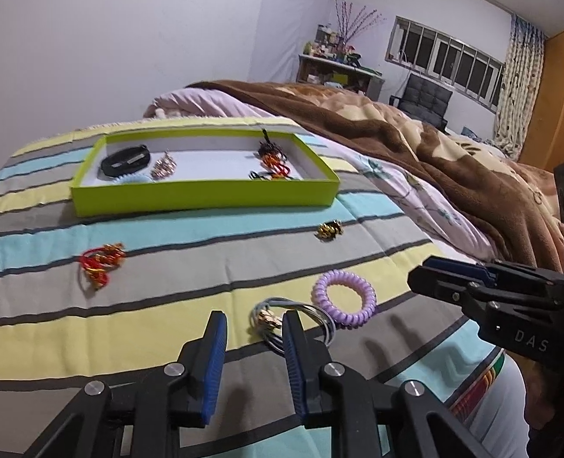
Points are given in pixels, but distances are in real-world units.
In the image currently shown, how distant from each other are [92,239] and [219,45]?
1.73 metres

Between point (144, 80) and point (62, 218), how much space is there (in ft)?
4.37

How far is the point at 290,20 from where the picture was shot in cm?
177.8

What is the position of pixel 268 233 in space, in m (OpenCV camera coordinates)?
(-0.012, 0.004, 0.248)

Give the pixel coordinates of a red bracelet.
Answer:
(101, 261)

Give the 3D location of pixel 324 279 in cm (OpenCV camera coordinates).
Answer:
(3.4, 3.9, 20.9)

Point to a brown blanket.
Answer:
(433,149)

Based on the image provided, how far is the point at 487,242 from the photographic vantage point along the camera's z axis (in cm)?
50.2

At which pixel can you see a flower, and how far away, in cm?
[268,319], 16.0 cm

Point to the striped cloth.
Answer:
(20, 335)

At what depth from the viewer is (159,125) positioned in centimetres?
42.4

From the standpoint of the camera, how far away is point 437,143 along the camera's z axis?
0.75 meters

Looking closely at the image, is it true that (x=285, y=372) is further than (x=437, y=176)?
No

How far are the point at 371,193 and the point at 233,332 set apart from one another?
0.906ft

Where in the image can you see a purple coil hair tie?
(344, 298)

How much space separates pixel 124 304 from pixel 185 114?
66.2cm

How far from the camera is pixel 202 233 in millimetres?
229

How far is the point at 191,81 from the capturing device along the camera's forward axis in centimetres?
140.1

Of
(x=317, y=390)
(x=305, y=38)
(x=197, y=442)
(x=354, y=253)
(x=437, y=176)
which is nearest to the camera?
(x=317, y=390)

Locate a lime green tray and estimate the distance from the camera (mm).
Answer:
(203, 197), 245 mm

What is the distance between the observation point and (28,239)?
0.552 ft

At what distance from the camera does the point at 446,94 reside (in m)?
1.84

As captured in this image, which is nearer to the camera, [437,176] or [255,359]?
[255,359]
